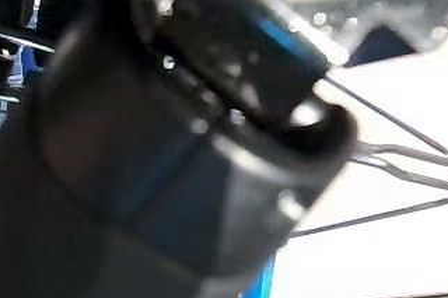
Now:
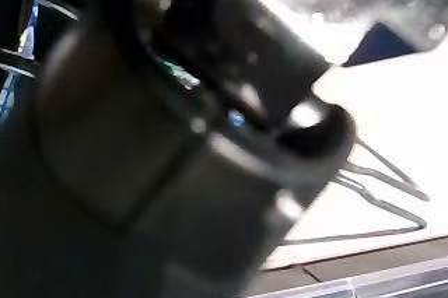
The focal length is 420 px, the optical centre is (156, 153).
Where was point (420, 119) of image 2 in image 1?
[376, 189]
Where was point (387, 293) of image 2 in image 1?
out of view
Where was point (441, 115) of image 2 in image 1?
[395, 188]
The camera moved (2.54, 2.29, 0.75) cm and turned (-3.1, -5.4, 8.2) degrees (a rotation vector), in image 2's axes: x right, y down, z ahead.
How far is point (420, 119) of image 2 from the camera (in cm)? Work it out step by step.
Same point in image 1: (376, 189)
Lens distortion: small
Without the rotation = (376, 189) rotated by (3.1, 5.4, -8.2) degrees = (430, 131)
Parallax in y = 131 - 119 = 12 px
Pixels from centre = 131 - 153 = -22 px
Depth = (focal length · move down - pixels from centre · move ahead) / parallax = (420 · 2.29 - (-22) · 0.75) / 12 = (961.8 - (-16.5)) / 12 = 978.3 / 12 = 81.5 cm
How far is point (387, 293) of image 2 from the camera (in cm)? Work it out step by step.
Same point in image 1: out of view, so can't triangulate
Estimated depth ≈ 69.7 cm
